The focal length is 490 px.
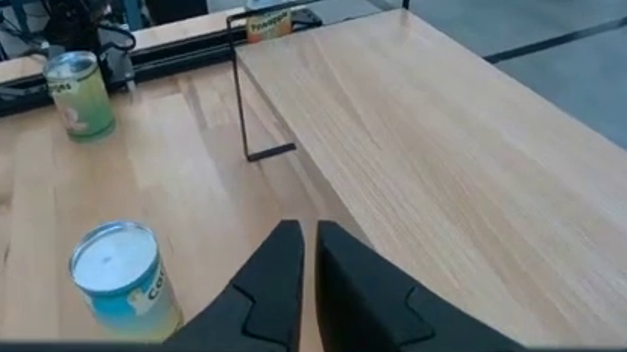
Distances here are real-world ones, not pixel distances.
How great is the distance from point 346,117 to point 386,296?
330 millimetres

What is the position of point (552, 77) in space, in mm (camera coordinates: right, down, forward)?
(1110, -464, 2414)

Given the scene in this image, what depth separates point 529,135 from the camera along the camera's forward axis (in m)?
0.37

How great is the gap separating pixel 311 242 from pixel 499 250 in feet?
0.76

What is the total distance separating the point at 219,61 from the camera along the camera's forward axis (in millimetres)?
768

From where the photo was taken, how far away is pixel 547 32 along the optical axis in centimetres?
277.0

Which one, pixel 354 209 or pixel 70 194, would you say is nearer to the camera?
pixel 354 209

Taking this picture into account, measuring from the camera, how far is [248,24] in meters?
0.69

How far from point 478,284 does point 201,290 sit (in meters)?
0.26

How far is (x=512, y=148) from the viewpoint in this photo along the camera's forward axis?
361mm

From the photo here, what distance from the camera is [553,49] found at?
2.63 m

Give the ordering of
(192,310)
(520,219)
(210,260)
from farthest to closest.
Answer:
(210,260)
(192,310)
(520,219)

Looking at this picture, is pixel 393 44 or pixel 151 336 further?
pixel 393 44

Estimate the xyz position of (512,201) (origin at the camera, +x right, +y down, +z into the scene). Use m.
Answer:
(0.123, 0.016, 0.323)

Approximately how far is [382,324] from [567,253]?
264 mm

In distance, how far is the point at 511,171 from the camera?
1.126 ft

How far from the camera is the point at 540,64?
8.245 feet

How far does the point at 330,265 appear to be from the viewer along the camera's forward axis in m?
0.09

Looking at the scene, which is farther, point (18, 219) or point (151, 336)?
point (18, 219)

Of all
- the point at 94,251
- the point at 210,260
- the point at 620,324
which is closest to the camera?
the point at 620,324

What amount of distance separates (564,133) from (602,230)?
0.09 m

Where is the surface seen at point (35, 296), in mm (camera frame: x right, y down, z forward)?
(-264, 115, 439)

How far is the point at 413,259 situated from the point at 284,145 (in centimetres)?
33.9
